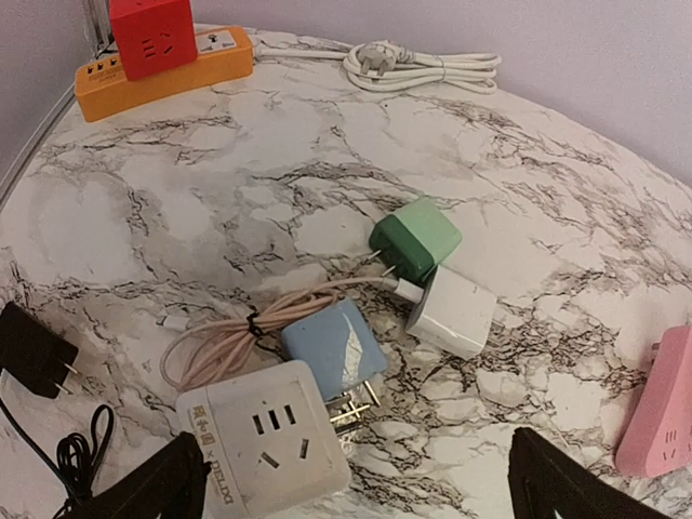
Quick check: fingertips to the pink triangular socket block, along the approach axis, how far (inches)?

1.9 inches.

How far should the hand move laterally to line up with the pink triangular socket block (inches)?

Right by 8.1 inches.

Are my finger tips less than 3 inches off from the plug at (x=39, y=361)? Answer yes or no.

No.

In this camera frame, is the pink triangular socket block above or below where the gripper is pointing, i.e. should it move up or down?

Down.

